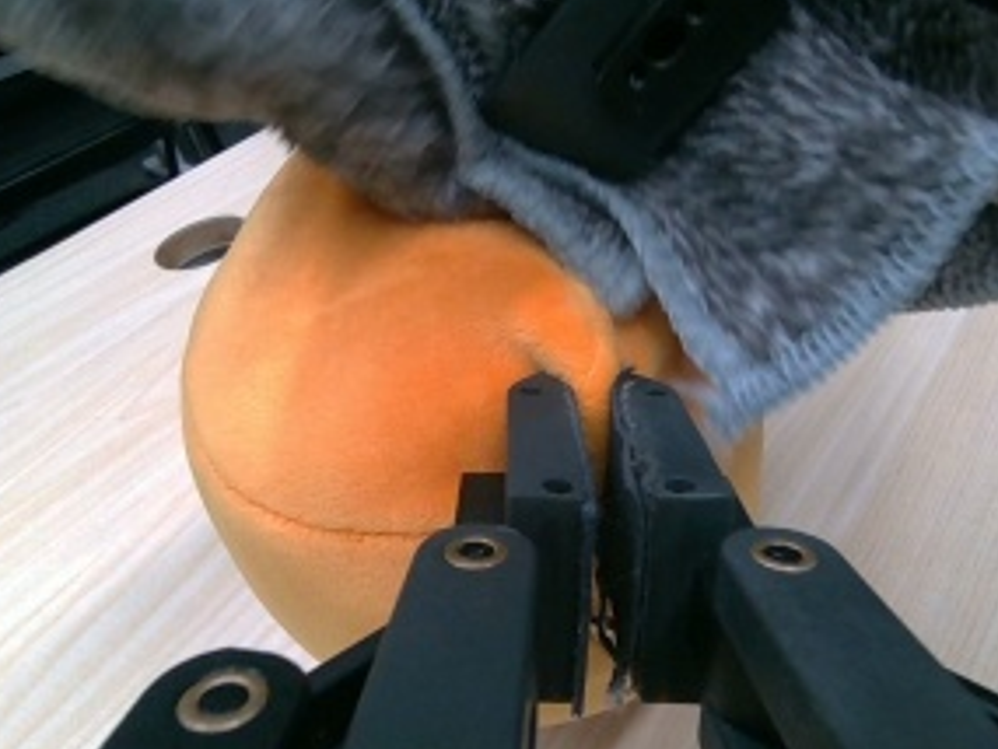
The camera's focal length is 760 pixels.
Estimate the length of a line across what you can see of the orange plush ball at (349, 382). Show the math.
Real size ≈ 5.9 cm
Edge pixels: (205, 485), (536, 249)
Size in the image = sqrt((536 - 205)^2 + (485 - 249)^2) = 407 px
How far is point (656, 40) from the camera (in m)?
0.100
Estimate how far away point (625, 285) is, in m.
0.097
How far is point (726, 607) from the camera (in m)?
0.070
